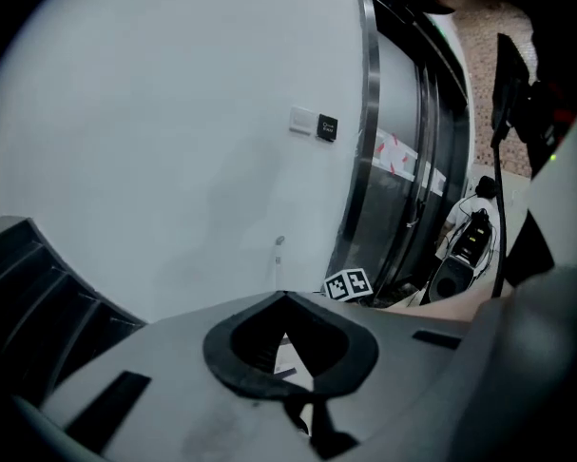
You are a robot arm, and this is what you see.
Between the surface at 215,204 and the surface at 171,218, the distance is 17cm.
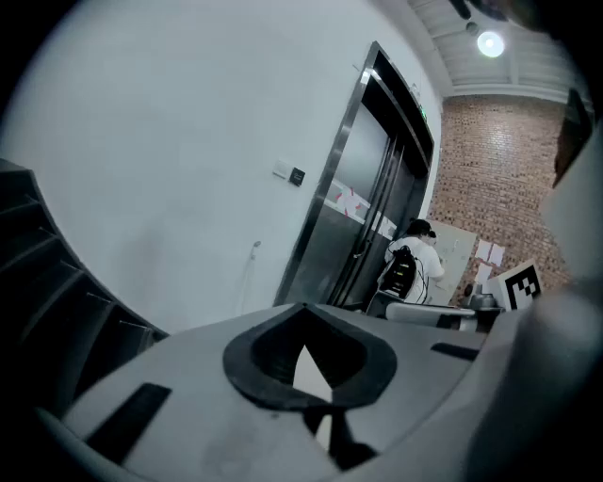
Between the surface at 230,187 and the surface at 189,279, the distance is 55cm.
